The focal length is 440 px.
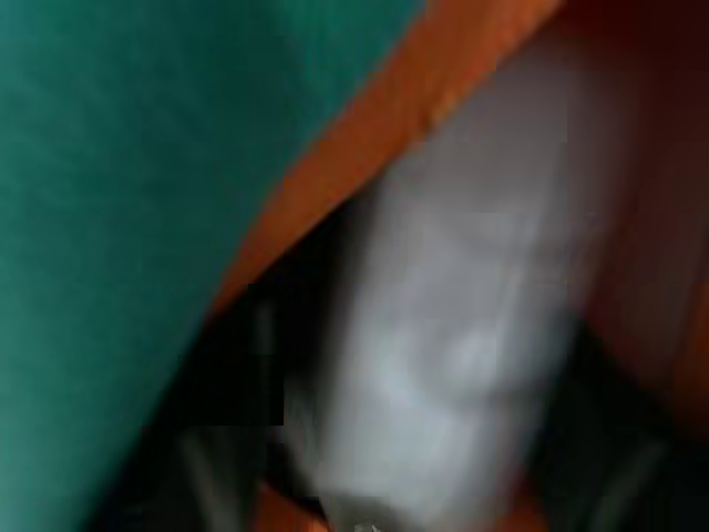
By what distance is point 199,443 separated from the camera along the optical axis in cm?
6.3

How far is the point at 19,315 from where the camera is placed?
45 mm

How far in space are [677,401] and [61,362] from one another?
0.10 meters

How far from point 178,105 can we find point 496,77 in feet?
0.14

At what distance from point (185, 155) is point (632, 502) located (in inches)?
3.22

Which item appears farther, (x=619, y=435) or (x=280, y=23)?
(x=619, y=435)

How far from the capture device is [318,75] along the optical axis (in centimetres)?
4.8

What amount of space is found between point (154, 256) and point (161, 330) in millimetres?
16

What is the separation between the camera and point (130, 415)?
6.0cm

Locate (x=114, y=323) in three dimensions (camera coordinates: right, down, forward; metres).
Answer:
(-0.027, 0.006, 0.049)

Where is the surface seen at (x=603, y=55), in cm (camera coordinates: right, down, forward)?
(3.4, -2.9, 6.0)

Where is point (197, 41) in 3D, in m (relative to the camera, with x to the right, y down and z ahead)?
(-0.015, -0.021, 0.041)

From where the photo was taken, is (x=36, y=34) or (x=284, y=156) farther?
(x=284, y=156)

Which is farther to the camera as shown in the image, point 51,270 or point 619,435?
point 619,435

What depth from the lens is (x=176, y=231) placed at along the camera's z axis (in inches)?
1.84

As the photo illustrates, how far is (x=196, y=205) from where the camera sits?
0.05m

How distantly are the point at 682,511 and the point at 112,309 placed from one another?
8.1 centimetres

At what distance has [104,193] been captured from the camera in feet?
0.14

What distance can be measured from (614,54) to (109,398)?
8.3 cm

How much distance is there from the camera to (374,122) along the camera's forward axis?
0.05 meters

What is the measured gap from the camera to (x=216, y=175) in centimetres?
4.7
